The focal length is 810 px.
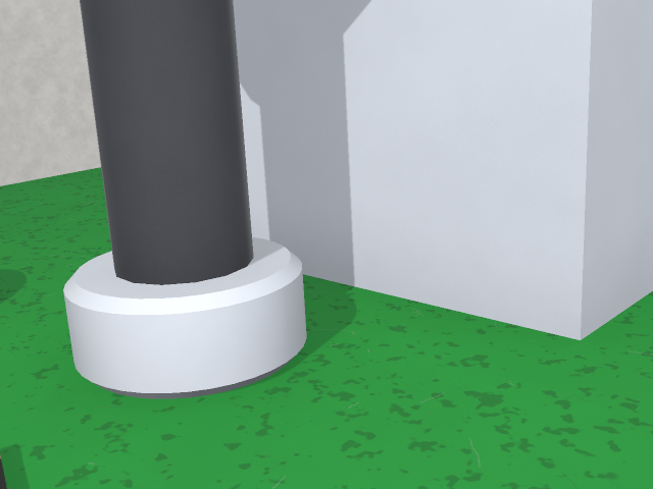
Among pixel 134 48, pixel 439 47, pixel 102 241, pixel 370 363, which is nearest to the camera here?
pixel 134 48

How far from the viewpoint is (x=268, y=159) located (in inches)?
15.15

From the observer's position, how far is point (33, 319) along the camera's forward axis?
346mm

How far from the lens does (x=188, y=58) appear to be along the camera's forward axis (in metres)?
0.252

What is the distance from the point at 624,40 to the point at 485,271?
3.87 inches

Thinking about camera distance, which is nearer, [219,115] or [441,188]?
[219,115]

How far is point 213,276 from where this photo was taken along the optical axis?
0.272m

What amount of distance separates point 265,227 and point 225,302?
143 mm

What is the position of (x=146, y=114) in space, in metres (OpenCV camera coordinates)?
(-0.057, -0.041, 0.253)

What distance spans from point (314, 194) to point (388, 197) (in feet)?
0.142

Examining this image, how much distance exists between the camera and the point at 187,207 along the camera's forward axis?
26.2cm

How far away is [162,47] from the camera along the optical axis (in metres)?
0.249

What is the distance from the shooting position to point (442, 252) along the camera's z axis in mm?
327

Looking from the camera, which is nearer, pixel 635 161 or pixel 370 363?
pixel 370 363

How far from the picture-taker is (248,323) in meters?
0.262

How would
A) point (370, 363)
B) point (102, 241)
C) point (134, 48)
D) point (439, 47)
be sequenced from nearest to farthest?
point (134, 48)
point (370, 363)
point (439, 47)
point (102, 241)

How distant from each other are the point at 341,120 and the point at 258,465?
0.563 ft

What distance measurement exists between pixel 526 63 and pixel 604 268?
0.267ft

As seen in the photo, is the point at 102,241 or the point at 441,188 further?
the point at 102,241

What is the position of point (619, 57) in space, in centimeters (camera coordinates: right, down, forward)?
(10.3, -6.6, 28.3)

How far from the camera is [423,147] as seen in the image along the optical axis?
321 mm

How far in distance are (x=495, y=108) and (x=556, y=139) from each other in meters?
0.026

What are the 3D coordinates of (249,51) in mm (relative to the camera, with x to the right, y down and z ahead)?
(-36, -90, 377)
